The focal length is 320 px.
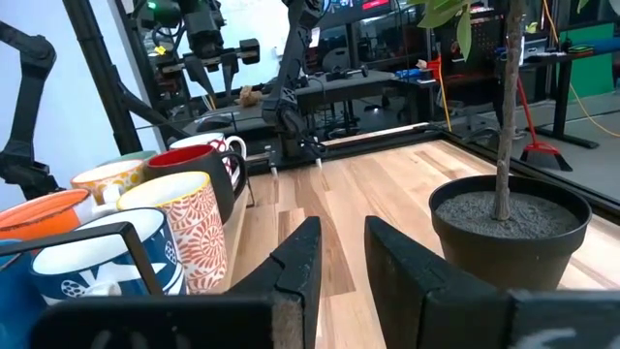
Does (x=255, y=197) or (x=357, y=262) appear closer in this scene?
(x=357, y=262)

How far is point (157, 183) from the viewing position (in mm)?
319

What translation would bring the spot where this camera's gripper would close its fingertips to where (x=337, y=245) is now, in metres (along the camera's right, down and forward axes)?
(0.018, 0.076, 0.317)

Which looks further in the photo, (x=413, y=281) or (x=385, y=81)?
(x=385, y=81)

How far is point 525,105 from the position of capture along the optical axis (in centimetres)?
325.5

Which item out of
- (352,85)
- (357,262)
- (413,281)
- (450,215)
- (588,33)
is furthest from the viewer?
(588,33)

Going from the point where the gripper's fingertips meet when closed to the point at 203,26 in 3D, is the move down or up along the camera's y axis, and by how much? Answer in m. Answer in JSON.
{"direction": "up", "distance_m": 0.270}

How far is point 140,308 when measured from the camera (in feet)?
0.116

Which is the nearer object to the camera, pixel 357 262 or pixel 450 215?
pixel 450 215

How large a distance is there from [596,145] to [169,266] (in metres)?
3.550

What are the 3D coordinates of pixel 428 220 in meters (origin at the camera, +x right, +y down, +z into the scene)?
(0.160, 0.063, 0.447)

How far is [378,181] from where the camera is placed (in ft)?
1.970

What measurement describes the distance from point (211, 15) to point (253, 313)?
59.9cm

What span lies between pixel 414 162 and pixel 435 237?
286mm

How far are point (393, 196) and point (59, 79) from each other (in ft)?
8.256

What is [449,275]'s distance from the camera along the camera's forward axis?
0.215 ft

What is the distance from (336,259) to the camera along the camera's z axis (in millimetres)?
398

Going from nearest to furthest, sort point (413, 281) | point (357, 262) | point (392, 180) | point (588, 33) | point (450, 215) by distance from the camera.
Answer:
point (413, 281) → point (450, 215) → point (357, 262) → point (392, 180) → point (588, 33)

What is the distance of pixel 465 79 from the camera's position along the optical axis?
2.333m

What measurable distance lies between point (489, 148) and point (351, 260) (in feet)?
1.368

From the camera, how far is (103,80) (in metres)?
0.641

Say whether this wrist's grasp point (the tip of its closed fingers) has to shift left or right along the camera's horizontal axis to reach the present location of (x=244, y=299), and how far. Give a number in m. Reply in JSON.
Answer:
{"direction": "left", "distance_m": 0.019}

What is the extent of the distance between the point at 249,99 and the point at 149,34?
0.765m

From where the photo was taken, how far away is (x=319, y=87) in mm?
1031

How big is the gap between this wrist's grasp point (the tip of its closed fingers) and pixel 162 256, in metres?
0.163

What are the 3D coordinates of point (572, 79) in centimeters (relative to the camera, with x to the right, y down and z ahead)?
(287.5, -107.9, 350.6)

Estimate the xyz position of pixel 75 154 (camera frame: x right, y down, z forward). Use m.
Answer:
(-1.693, -0.149, 2.186)
